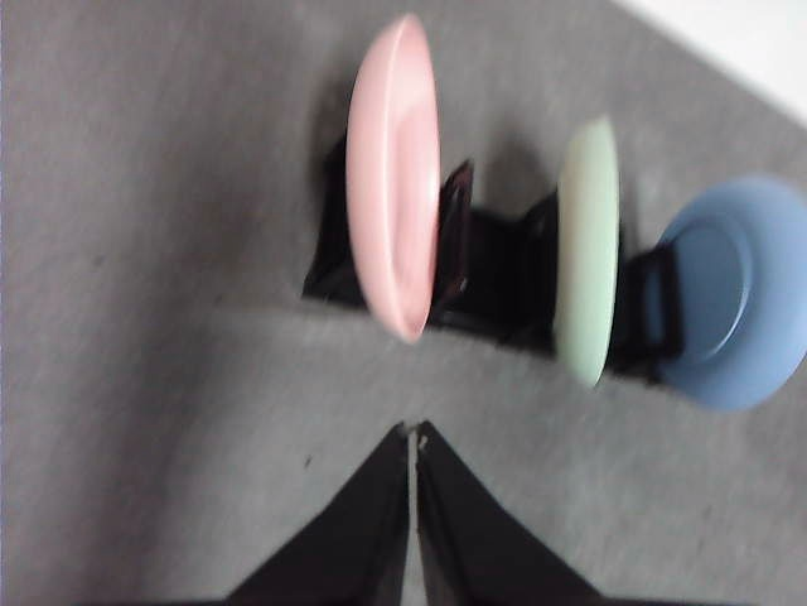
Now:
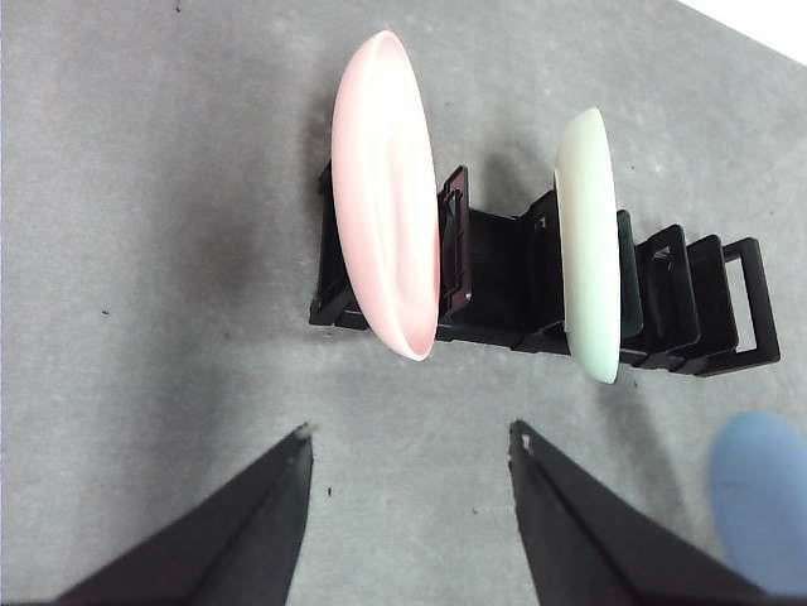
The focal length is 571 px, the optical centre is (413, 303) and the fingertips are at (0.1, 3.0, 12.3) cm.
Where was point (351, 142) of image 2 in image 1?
[369, 124]
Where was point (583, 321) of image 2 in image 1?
[574, 324]
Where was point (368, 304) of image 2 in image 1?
[369, 283]
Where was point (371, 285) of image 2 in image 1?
[374, 265]
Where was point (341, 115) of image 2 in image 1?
[360, 96]
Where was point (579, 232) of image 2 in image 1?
[579, 234]
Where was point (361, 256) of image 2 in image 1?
[367, 236]
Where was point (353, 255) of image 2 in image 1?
[359, 234]
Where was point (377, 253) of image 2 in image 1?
[384, 234]
